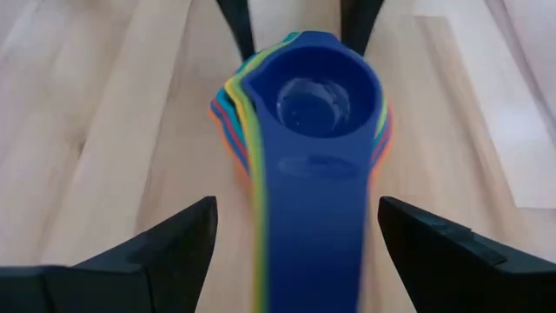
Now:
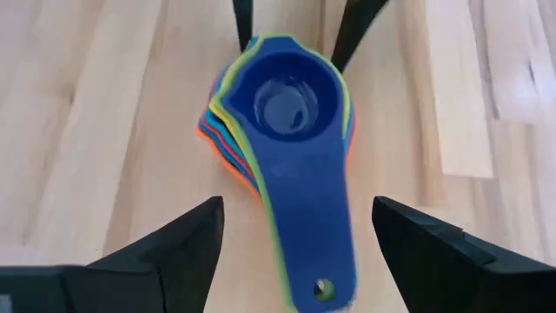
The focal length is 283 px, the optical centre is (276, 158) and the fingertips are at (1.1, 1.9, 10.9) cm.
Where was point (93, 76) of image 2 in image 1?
[106, 121]
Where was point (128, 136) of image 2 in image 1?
[143, 182]
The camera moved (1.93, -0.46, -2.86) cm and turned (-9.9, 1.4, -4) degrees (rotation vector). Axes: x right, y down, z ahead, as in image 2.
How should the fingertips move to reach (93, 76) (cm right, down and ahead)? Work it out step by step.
In image 1: (106, 121)
Lens distortion: small
Corrected for the turn = (106, 121) rotated by (9.9, -1.4, 4) degrees = (94, 56)
Parallax in y = 56 − 76 = -20 px
Pixels from centre = 56 − 158 = -102 px
Depth = (focal length × move down − pixels from centre × move ahead) ÷ parallax = (283 × (-0.46) − (-102) × (-2.86)) ÷ (-20) = (-130.18 − 291.72) ÷ (-20) = -421.9 ÷ (-20) = 21.1 cm
Right of the camera ≈ -13.8 cm
Down from the camera ≈ -6.3 cm
Offset = (right, down, depth) − fingertips = (-13.8, -6.3, 21.1) − (1.1, 1.9, 10.9) = (-14.9, -8.2, 10.2) cm
Would closing now pinch that exact spot? no
